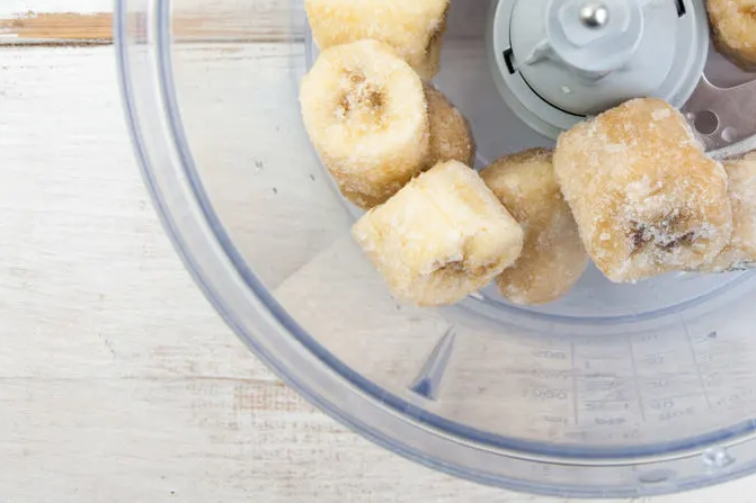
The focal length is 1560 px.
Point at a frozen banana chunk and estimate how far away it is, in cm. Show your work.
Location: (643, 191)
Edge pixels: (589, 119), (699, 267)
Span in pixels = sqrt((699 - 589)**2 + (267 - 119)**2) = 184 px
Physical span ~ 4.0 cm
Distance = focal length * physical span / span in pixels = 1560 * 4.0 / 184 = 33.9 cm
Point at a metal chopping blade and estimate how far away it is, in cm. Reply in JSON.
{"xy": [705, 104], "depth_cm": 38.5}
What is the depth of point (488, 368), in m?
0.358
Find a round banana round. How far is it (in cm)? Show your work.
Location: (366, 119)
Edge pixels: (347, 44), (385, 198)
Span in pixels = sqrt((385 - 347)**2 + (198 - 44)**2) = 159 px
Physical span ~ 3.4 cm
Distance = focal length * physical span / span in pixels = 1560 * 3.4 / 159 = 33.4 cm
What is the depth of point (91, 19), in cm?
38.8
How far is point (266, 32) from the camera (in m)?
0.373
